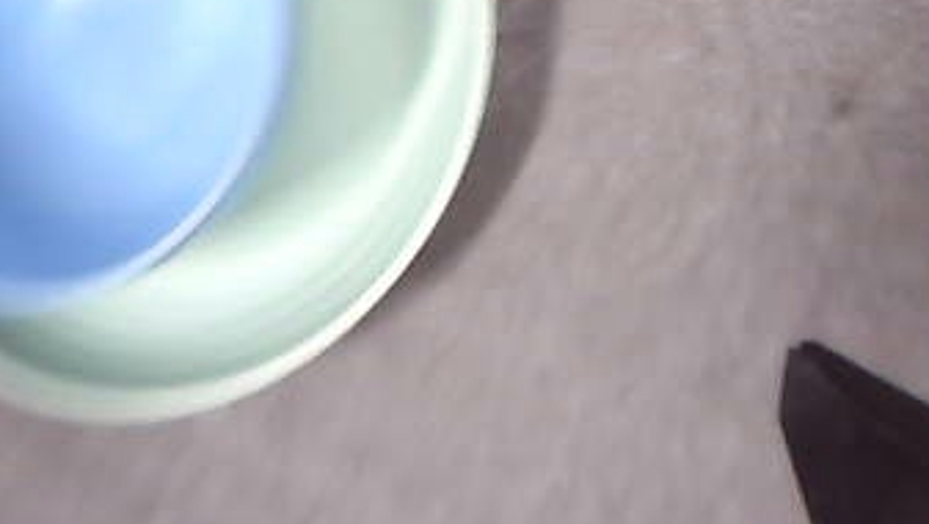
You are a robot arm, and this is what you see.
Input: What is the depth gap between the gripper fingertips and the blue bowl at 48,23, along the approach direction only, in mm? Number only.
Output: 240
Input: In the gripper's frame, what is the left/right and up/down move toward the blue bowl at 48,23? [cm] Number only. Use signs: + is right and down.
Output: -8.1, 4.1
